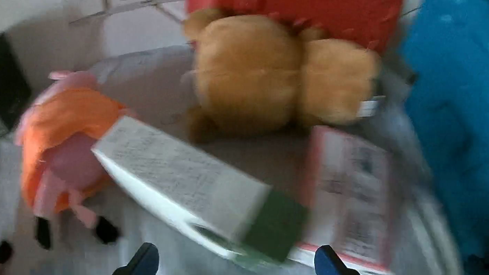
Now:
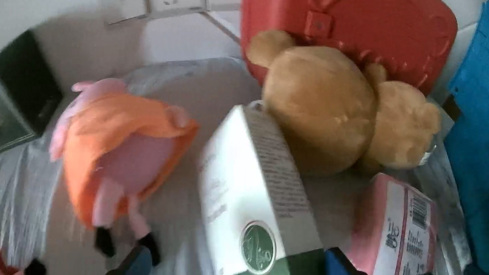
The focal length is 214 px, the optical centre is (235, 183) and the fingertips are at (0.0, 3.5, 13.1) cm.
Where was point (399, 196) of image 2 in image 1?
[339, 146]
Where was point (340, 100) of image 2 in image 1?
[260, 54]
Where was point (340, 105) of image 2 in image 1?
[260, 59]
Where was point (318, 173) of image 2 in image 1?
[249, 133]
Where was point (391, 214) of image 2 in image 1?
[330, 164]
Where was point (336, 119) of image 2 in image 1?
[256, 72]
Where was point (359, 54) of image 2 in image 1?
[293, 22]
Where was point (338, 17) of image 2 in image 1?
out of view
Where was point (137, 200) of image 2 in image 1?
[80, 195]
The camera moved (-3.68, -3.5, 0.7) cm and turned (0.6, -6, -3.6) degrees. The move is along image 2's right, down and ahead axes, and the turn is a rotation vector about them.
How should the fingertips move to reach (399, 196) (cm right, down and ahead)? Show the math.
Same point in image 1: (339, 146)
Lens distortion: too large to triangulate
Depth: about 14.6 cm
Right of the camera: about 14.3 cm
Down from the camera: about 1.1 cm
From the fingertips = (right, down, depth) - fingertips = (14.3, 1.1, 14.6) - (0.0, 3.5, 13.1) = (14.3, -2.4, 1.5) cm
Would the fingertips close on that exact spot? no
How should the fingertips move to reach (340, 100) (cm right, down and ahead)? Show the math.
Same point in image 1: (260, 54)
Lens distortion: too large to triangulate
Depth: about 13.7 cm
Right of the camera: about 7.8 cm
Down from the camera: about -6.2 cm
From the fingertips = (right, down, depth) - fingertips = (7.8, -6.2, 13.7) - (0.0, 3.5, 13.1) = (7.8, -9.7, 0.6) cm
Would the fingertips close on that exact spot? no
